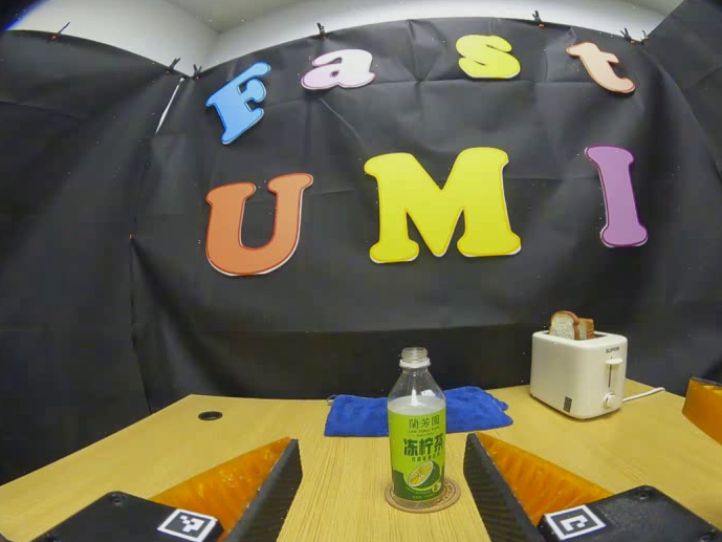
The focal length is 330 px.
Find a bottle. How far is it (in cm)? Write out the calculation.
Location: (417, 429)
Edge pixels: (388, 425), (445, 423)
Size in the image = sqrt((445 - 388)**2 + (425 - 423)**2) = 57 px
Physical size ~ 5.3 cm
Depth = focal length * physical size / size in the image = 330 * 5.3 / 57 = 30.7 cm
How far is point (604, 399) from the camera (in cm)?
44.1
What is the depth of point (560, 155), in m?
0.668
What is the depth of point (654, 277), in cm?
63.2
